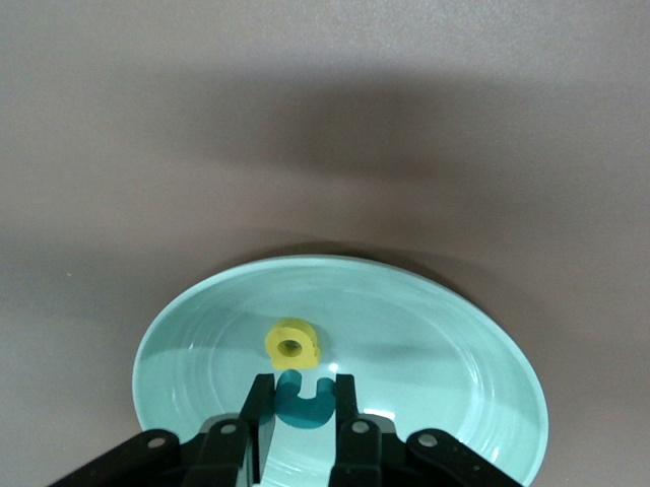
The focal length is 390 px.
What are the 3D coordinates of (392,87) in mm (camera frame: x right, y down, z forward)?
(23, -58, 143)

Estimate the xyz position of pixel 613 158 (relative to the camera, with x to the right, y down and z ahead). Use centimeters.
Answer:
(10.6, -3.3, 14.4)

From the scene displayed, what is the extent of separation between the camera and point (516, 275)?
170 mm

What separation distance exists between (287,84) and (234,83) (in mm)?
21

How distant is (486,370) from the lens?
181 mm

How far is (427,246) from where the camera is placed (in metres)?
0.169

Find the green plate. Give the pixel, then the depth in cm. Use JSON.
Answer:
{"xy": [438, 344], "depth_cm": 18.4}

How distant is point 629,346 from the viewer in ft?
0.587

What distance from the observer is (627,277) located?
0.164 meters

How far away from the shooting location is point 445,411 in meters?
0.203

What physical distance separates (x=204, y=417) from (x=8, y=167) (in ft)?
0.520

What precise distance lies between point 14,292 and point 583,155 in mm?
278

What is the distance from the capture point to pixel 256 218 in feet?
0.567

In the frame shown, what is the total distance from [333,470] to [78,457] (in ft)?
0.878

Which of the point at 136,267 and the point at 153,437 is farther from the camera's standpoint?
the point at 136,267

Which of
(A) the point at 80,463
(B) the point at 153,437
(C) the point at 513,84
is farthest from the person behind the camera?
(A) the point at 80,463

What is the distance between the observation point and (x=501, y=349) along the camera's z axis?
6.41 inches

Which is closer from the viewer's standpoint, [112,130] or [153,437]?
[153,437]
